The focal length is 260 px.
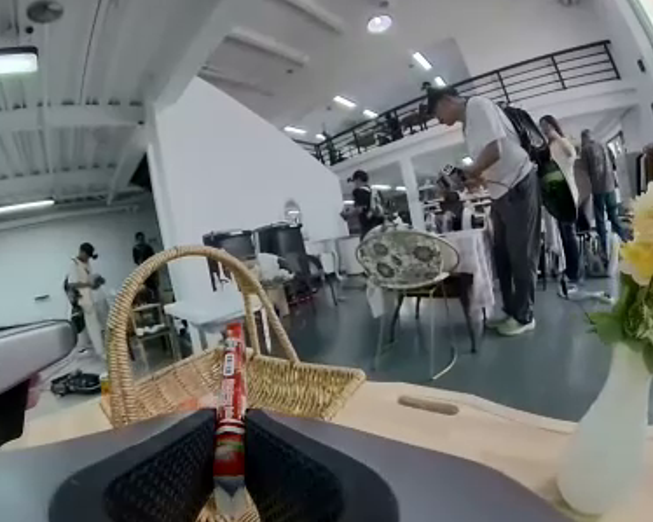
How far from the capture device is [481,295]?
4.590 feet

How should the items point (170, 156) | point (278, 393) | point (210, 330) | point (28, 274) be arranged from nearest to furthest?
point (278, 393), point (210, 330), point (170, 156), point (28, 274)

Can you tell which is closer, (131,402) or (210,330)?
(131,402)

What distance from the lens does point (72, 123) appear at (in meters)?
1.506

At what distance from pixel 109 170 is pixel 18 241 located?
2.042 m

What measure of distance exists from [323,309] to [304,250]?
83.2 cm

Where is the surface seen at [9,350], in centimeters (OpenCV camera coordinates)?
(-16.1, 4.7, 6.8)

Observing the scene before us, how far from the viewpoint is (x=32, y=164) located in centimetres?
188.1

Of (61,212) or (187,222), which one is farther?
(61,212)

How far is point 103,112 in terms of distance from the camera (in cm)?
172.5

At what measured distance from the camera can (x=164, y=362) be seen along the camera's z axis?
238.1 cm

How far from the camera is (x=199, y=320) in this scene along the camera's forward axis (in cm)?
124.4

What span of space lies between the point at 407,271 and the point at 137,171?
3826 mm

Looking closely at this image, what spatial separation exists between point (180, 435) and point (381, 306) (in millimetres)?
1744

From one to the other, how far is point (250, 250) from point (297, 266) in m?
0.703

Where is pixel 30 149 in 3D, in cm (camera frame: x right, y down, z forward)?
(-315.9, -141.3, 164.0)

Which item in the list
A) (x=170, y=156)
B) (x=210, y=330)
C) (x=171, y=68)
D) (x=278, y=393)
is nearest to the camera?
(x=278, y=393)

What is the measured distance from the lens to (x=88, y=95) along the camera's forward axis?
1508 millimetres

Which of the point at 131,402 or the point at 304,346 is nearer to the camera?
the point at 131,402

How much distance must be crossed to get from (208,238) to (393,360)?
187.2cm

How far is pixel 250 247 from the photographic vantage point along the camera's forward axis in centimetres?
270.7

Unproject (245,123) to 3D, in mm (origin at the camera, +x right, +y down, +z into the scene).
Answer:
(-1069, -2041, 3518)

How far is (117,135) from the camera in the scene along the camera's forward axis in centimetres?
229.2
